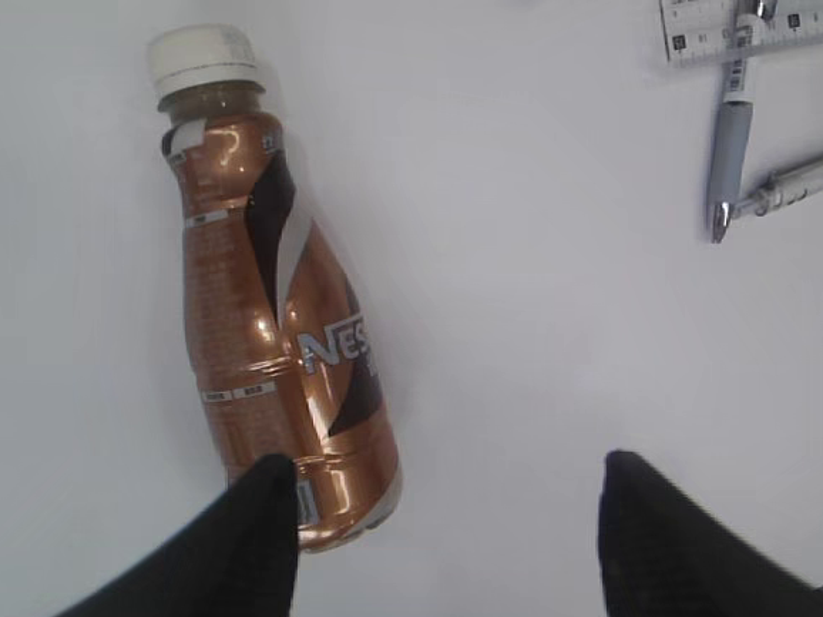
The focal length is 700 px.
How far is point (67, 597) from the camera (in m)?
0.262
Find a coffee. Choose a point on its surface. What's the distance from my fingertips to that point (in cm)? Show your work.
Where the fingertips would meet: pixel (450, 503), depth ≈ 12.0 cm
Coffee: pixel (274, 305), depth ≈ 20.9 cm
Forward = object depth − fingertip depth = 20.9 − 12.0 = 8.9 cm
Right of the fingertips ≈ -5.1 cm
Down from the fingertips ≈ -3.6 cm
Distance = √(forward² + right² + down²) = √(8.9² + (-5.1)² + (-3.6)²) = 10.9 cm
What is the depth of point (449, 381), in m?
0.279
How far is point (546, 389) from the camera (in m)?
0.288
